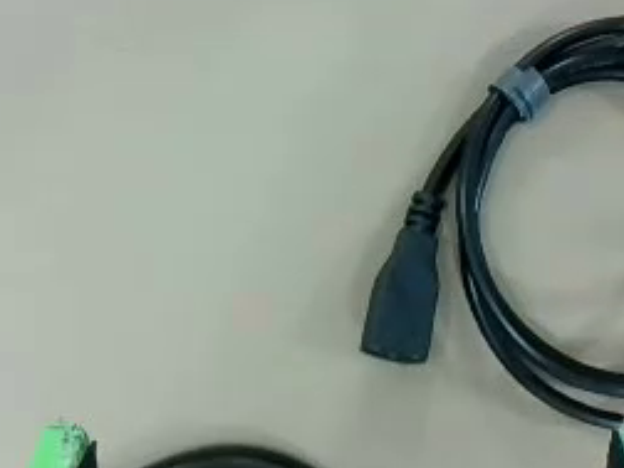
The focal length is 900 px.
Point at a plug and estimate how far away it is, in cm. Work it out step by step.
Pixel: (397, 330)
Edges: (393, 359), (420, 193)
Span in pixels = sqrt((420 - 393)**2 + (359 - 193)**2) = 168 px
Physical span ~ 6.1 cm
Distance from the camera = focal length * physical span / span in pixels = 900 * 6.1 / 168 = 32.7 cm
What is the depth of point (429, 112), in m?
0.327
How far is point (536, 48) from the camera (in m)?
0.334
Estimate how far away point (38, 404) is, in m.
0.301
